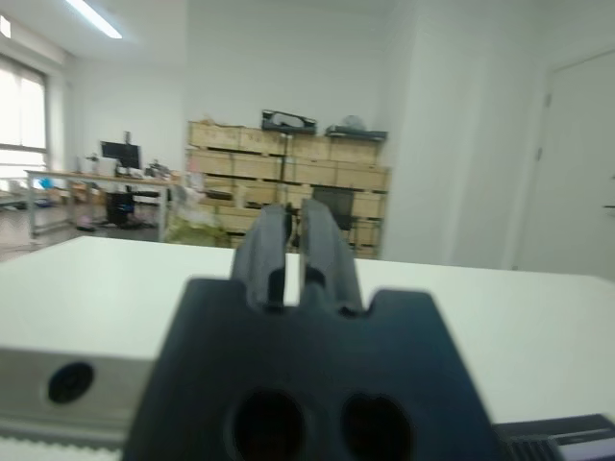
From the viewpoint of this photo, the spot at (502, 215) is ten feet away.
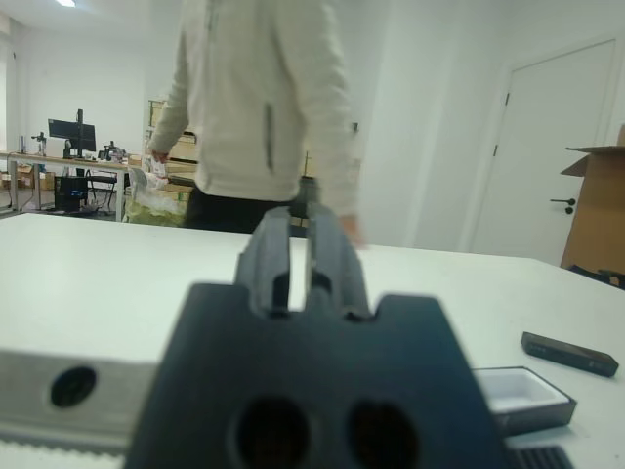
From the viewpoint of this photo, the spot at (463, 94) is ten feet away.
